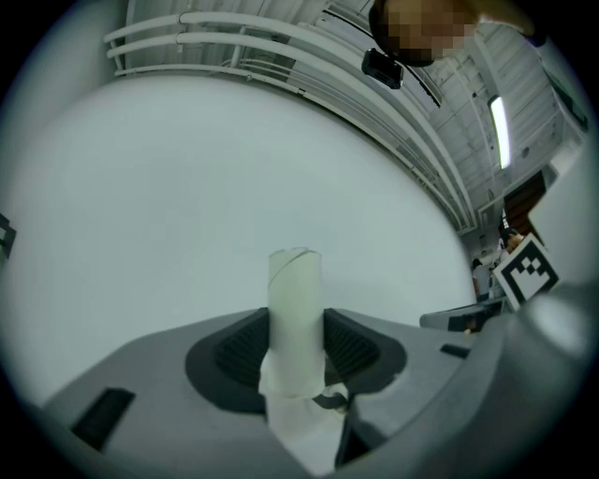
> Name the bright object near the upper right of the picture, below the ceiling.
A long ceiling light
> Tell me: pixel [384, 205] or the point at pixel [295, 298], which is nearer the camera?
It's the point at pixel [295, 298].
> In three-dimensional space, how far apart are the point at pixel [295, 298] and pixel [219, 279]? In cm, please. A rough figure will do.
roughly 17cm
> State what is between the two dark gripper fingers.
A pale cylindrical roll is between the two dark gripper fingers.
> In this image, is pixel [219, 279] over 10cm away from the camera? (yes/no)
Yes.
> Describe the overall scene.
A gripper with dark fingers holds a pale cylindrical roll in front of a large plain, pale surface. White pipes and a lit ceiling light are visible overhead in an indoor space. Part of a person with a blurred face appears at the top, and a black-and-white square marker is on the right.
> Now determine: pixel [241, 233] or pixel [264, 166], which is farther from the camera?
Pixel [264, 166] is more distant.
